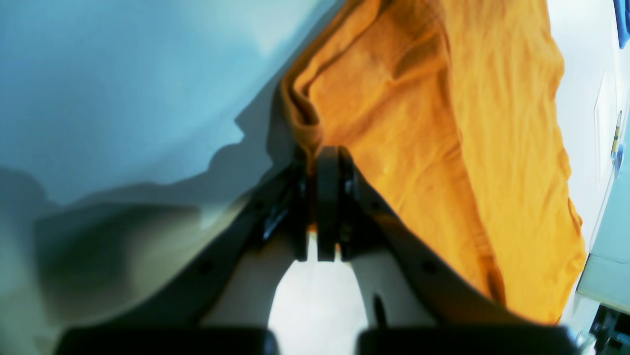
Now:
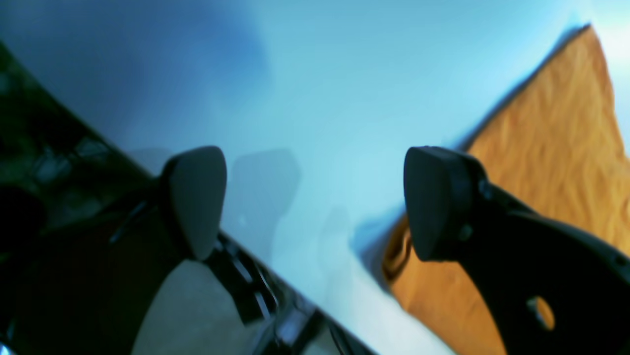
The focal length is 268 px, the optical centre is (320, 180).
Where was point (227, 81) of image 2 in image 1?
out of view
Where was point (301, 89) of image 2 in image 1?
out of view
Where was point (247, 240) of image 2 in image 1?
out of view
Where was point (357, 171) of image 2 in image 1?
out of view
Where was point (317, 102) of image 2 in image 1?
out of view
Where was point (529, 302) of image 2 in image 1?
on the gripper
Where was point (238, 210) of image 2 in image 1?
out of view
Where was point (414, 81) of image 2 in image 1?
out of view
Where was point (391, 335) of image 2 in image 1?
out of view
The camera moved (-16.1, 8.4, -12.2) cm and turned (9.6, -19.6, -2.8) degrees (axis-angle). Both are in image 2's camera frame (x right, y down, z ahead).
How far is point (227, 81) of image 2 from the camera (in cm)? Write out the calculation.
Same point in image 1: out of view, so can't triangulate
Depth by eye ≈ 17.6 cm
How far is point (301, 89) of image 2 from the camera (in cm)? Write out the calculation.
Same point in image 1: out of view, so can't triangulate
Depth by eye ≈ 18.8 cm
